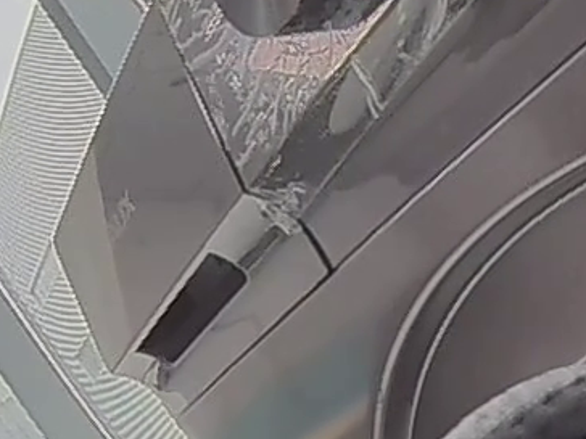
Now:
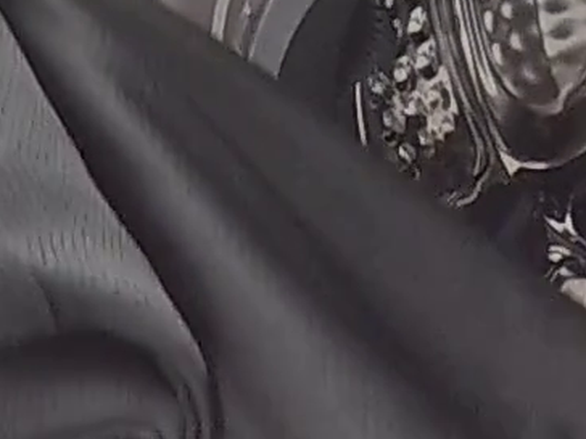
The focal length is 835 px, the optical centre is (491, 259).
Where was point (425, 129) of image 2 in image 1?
out of view
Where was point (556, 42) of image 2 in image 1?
out of view
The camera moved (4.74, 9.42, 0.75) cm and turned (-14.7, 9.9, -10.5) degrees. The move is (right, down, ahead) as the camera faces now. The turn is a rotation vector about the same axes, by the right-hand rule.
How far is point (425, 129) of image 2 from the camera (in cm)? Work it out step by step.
Match in image 1: out of view, so can't triangulate
Estimated depth ≈ 60.1 cm
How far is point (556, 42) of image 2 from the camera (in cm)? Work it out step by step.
Match in image 1: out of view, so can't triangulate
Estimated depth ≈ 56.9 cm
